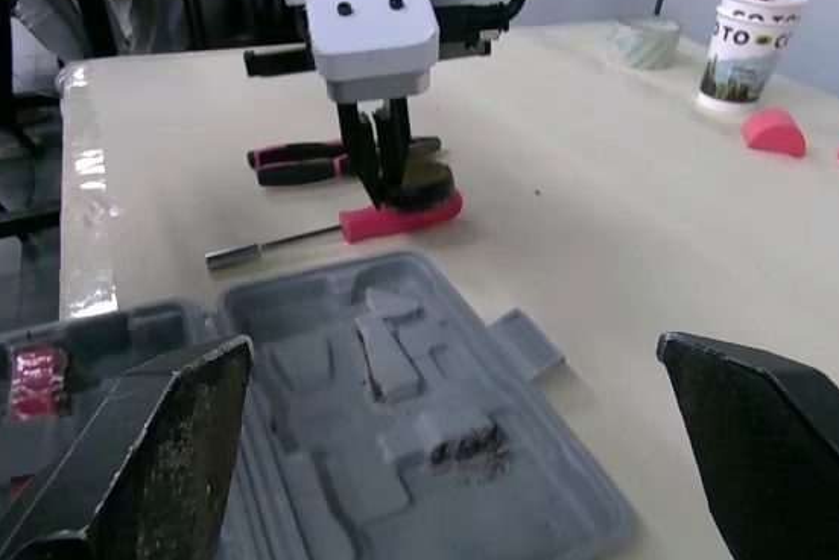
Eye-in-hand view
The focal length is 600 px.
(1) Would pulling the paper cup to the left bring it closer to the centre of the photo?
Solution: yes
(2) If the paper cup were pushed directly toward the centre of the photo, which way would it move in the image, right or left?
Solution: left
